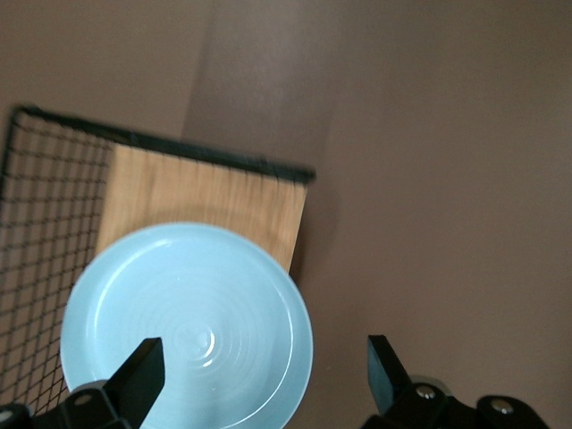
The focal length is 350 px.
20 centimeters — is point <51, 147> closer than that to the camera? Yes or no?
No.

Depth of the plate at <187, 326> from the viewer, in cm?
26 centimeters.

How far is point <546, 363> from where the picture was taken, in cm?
44 centimeters.

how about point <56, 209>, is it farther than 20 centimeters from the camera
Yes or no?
Yes.

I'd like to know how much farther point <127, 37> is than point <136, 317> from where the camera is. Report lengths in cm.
15 centimeters.

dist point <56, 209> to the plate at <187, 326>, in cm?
28 centimeters.

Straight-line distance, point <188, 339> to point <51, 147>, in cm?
32 centimeters.

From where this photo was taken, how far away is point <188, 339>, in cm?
26 centimeters.

